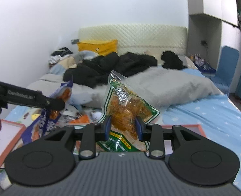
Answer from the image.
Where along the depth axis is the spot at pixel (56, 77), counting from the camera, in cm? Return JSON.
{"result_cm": 103.0}
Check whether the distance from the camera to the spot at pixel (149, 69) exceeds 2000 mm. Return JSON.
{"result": false}
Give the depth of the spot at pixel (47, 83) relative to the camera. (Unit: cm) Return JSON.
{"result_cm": 84.4}
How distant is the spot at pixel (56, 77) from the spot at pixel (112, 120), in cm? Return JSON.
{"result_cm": 110.4}
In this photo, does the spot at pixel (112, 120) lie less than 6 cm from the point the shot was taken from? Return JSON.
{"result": false}
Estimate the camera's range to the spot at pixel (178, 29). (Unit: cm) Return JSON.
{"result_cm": 154.1}
